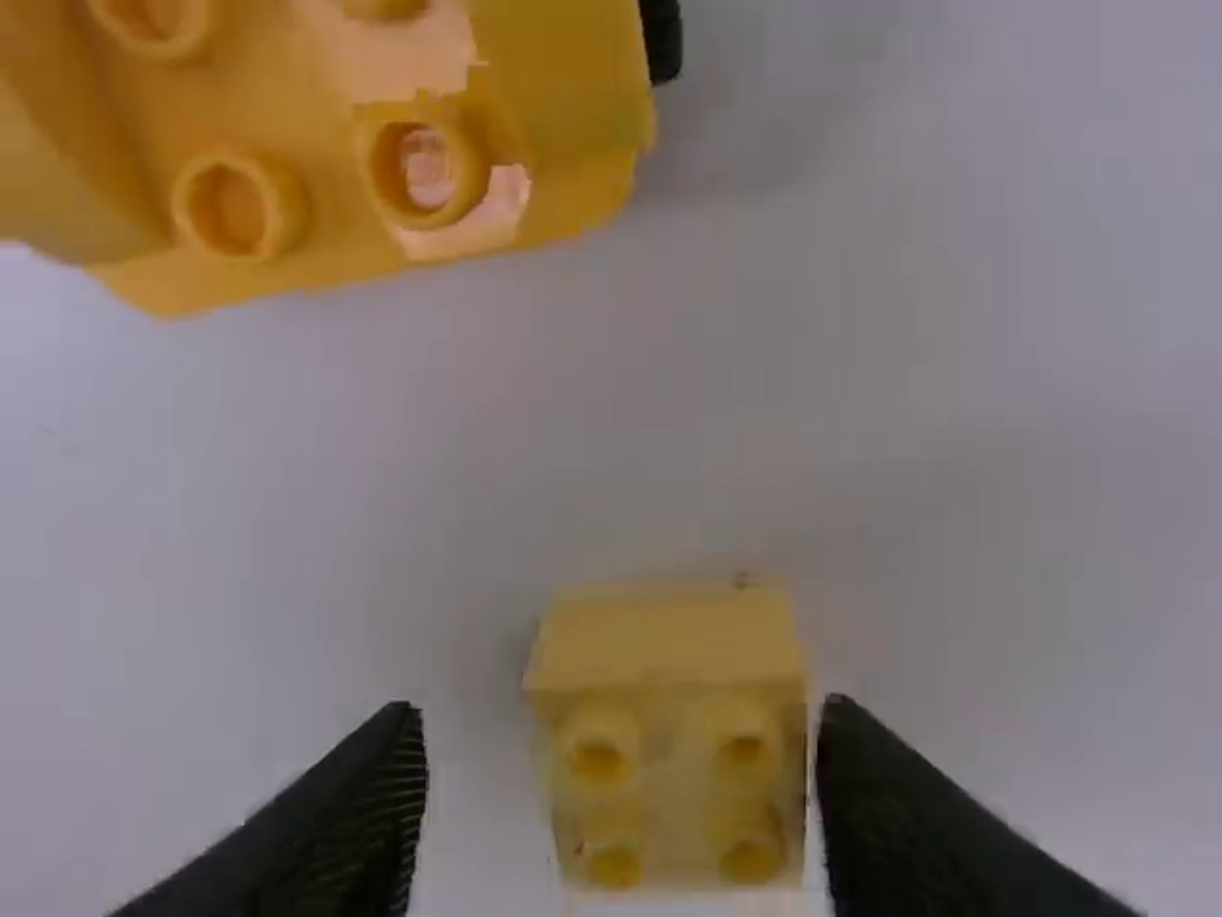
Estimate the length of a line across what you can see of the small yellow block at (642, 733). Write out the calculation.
True size: about 3.0 cm
Opposite edges: (539, 733), (808, 733)
Size in pixels = 808 - 539 = 269 px
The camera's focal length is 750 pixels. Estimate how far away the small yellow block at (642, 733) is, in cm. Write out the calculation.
Depth = focal length * true size / size in pixels = 750 * 3.0 / 269 = 8.4 cm
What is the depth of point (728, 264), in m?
0.084
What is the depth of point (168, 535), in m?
0.101
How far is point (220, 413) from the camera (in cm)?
9.3
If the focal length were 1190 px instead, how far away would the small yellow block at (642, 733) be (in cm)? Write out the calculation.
Depth = focal length * true size / size in pixels = 1190 * 3.0 / 269 = 13.3 cm
